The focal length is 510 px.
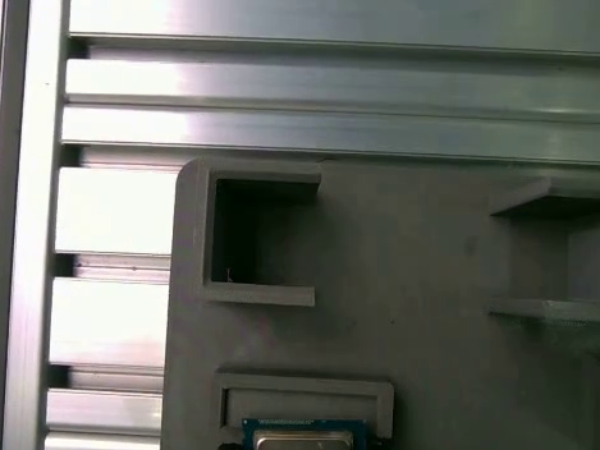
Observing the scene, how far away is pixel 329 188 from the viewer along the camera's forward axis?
17.7 cm

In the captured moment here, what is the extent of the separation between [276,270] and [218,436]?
0.190 ft

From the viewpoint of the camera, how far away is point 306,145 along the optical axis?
0.18 m

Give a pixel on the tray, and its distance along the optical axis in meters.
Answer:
(429, 270), 0.174 meters

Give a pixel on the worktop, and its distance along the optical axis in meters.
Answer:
[378, 64], 0.190 meters

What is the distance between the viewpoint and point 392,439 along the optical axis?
16.4cm

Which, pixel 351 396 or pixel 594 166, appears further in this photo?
pixel 594 166

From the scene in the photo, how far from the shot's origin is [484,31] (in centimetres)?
19.1

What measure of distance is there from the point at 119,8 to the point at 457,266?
0.15 m

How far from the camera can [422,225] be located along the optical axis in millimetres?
176

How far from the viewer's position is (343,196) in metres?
0.18

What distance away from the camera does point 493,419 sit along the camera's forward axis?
0.555ft

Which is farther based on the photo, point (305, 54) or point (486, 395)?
point (305, 54)

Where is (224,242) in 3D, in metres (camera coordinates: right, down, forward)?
(-0.023, 0.005, 0.150)

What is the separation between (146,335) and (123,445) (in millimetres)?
40

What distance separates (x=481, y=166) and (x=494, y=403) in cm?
8.3

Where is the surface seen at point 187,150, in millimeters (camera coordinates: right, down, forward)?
(-41, -27, 184)

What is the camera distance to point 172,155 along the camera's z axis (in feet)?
0.60
